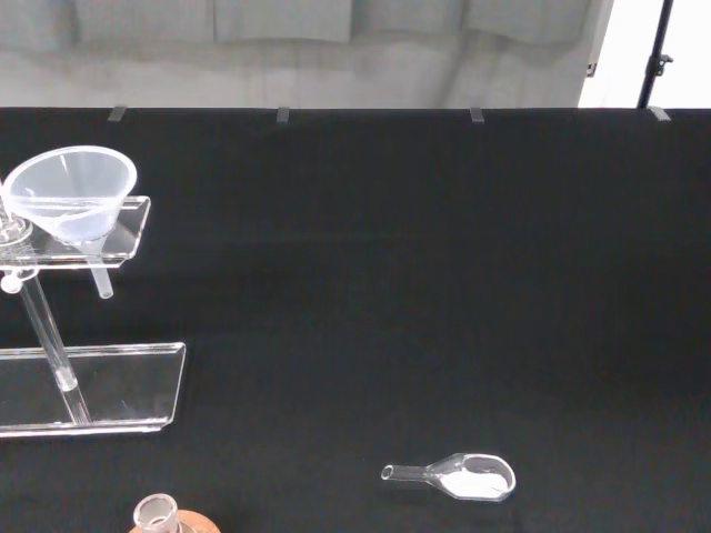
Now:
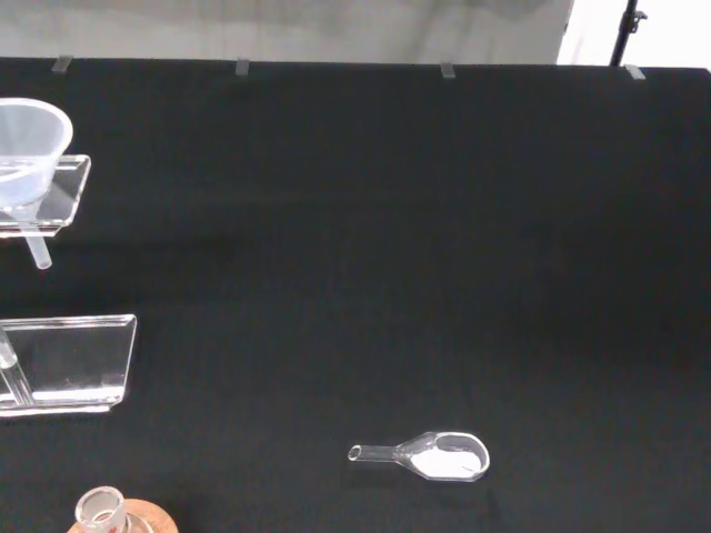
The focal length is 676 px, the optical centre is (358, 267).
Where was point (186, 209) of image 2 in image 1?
[230, 245]
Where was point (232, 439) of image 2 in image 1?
[273, 457]
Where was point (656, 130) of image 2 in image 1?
[679, 169]
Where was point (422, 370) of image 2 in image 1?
[451, 396]
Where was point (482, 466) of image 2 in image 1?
[509, 487]
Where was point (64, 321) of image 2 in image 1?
[120, 348]
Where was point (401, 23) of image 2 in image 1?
[432, 71]
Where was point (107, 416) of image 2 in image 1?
[158, 436]
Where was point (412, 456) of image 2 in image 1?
[442, 477]
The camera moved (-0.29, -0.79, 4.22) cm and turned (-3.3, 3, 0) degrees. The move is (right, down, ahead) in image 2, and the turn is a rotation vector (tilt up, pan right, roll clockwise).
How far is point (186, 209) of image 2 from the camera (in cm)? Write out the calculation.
Match in image 1: (230, 245)
Lens distortion: small
Corrected for the turn = (230, 245) rotated by (3.3, -3, 0) degrees = (192, 205)
Disparity in x = 192 − 186 = 6 px, too small to triangulate
Depth ≈ 73.1 cm
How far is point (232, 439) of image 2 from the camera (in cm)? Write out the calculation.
Match in image 1: (273, 457)
Lens distortion: small
Corrected for the turn = (273, 457) rotated by (3.3, -3, 0) degrees = (238, 417)
Disparity in y = 417 − 439 = -22 px
Pixels from centre = 417 − 267 = 150 px
Depth = (focal length × move down − pixels from centre × move ahead) ÷ disparity = (676 × (-0.79) − 150 × 4.22) ÷ (-22) = (-534.04 − 633) ÷ (-22) = -1167.04 ÷ (-22) = 53.0 cm
